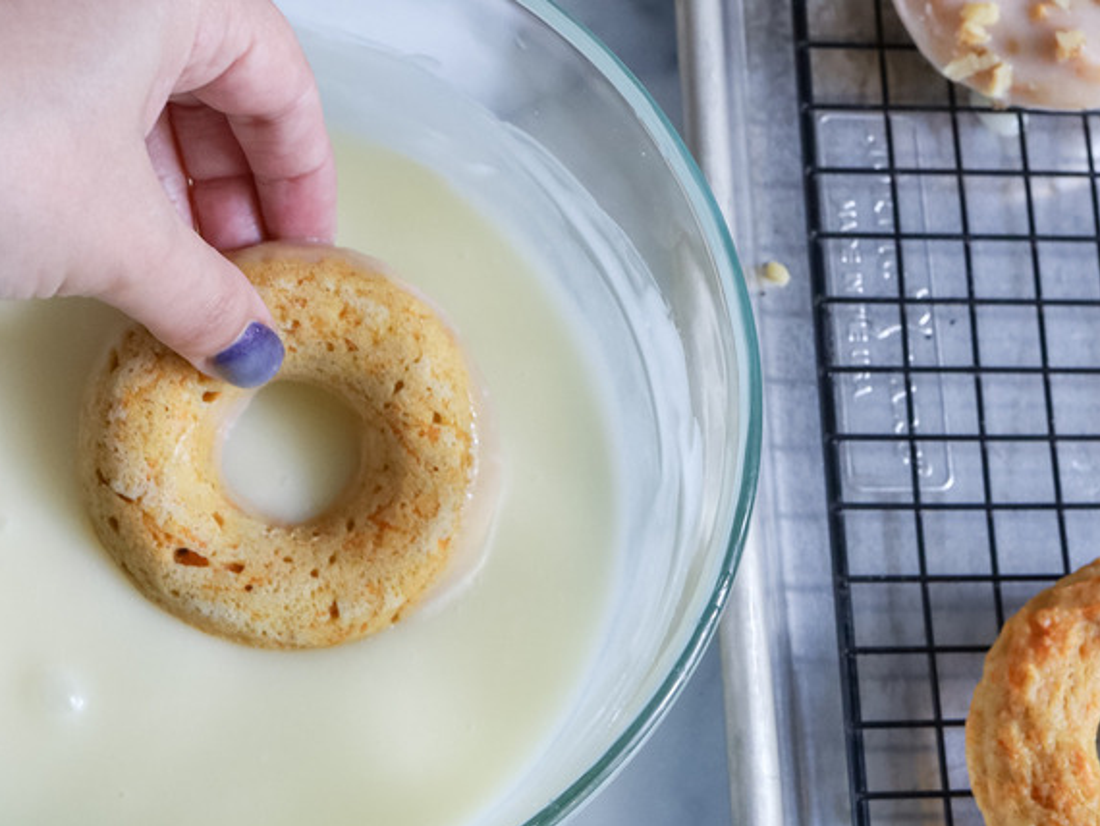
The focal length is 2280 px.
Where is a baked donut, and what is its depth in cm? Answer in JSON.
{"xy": [246, 547], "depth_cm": 42.9}
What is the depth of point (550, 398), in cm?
45.6
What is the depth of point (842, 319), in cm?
50.9
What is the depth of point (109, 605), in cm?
43.1
